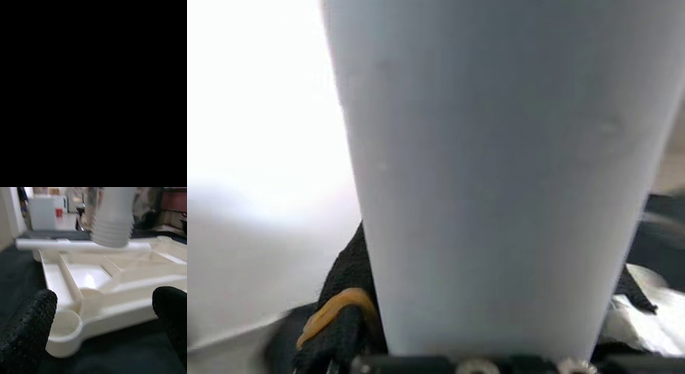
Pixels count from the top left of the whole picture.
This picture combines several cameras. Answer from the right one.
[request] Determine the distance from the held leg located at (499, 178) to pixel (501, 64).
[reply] Close to 1.6 cm.
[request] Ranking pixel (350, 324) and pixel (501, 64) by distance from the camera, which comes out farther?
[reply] Pixel (350, 324), it's more distant.
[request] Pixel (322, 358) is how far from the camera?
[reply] It's roughly 6.4 cm from the lens.
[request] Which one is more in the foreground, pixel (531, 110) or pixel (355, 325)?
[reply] Closer: pixel (531, 110)
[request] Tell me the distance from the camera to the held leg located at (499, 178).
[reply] Maybe 4.7 cm.
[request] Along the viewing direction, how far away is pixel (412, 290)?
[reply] It's about 6.2 cm away.
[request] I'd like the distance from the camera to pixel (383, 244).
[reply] 6.1 cm from the camera.
